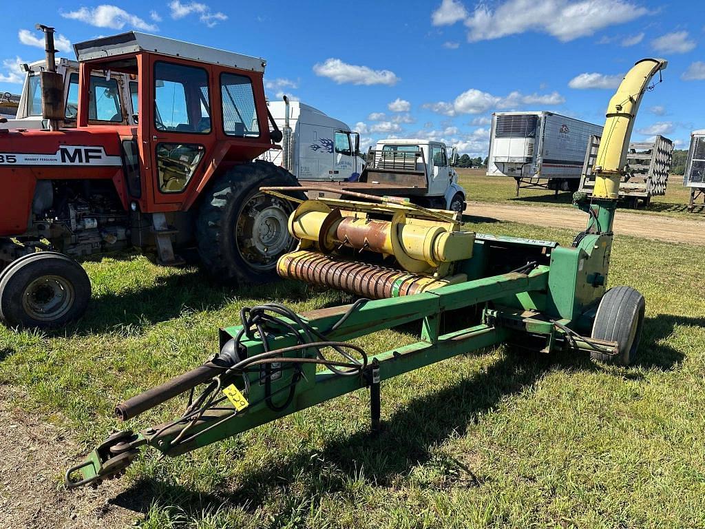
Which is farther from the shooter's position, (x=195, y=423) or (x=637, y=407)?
(x=637, y=407)

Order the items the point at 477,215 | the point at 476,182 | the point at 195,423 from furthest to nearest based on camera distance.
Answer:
1. the point at 476,182
2. the point at 477,215
3. the point at 195,423

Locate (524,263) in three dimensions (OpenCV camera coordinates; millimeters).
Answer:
(1495, -9, 4430)

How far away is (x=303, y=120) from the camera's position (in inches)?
510

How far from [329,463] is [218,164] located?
389 cm

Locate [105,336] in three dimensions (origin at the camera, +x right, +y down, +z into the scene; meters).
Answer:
(-2.09, 0.61, 4.31)

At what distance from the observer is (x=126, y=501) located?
2.38 meters

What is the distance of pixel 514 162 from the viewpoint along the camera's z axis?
70.7 ft

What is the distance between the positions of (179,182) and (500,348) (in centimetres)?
370

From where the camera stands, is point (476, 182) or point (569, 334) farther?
point (476, 182)

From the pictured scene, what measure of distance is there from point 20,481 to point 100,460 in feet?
2.74

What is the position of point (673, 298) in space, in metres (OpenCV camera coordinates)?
(3.85, 0.41, 6.10)

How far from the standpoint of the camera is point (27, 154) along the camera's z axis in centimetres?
471

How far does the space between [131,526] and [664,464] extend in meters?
2.71

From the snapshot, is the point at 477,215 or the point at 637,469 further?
the point at 477,215

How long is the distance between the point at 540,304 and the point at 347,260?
5.75 feet

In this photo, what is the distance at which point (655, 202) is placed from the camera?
2314cm

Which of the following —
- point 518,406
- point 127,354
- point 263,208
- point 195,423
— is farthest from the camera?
point 263,208

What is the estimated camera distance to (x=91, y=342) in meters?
4.19

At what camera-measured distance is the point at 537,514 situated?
239 cm

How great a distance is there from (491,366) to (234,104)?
409 centimetres

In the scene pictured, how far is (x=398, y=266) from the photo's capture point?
15.0 feet

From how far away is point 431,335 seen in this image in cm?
318
